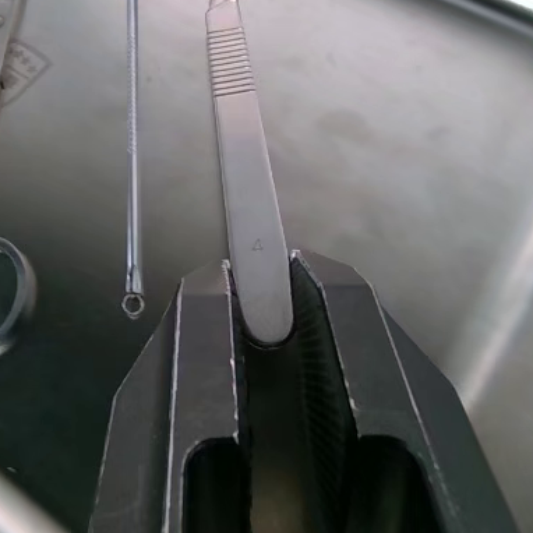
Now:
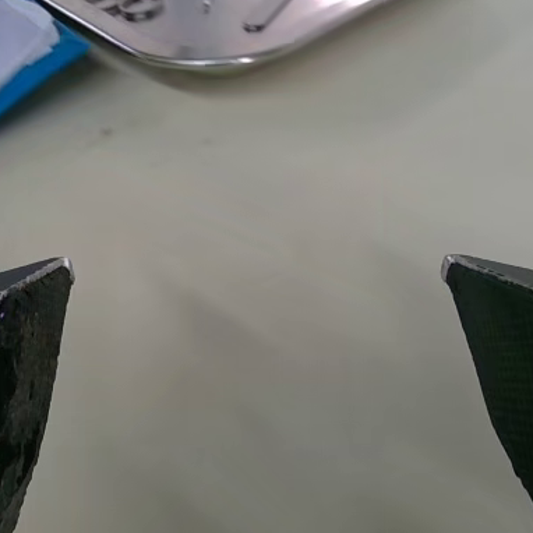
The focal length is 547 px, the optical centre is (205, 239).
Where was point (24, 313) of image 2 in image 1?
on the gripper
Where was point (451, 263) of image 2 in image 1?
on the gripper
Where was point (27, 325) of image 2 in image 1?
on the gripper
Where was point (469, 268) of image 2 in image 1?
on the gripper
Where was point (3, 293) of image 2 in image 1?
on the gripper
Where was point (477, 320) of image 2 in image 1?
on the gripper
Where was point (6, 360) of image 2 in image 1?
on the gripper
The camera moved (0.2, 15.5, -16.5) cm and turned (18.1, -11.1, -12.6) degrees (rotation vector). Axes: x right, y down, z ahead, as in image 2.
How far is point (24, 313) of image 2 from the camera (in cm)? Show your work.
Match in image 1: it moves with the camera, so can't triangulate
Depth: about 7.7 cm
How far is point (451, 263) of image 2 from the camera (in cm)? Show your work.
Match in image 1: it moves with the camera, so can't triangulate
Depth: about 9.8 cm
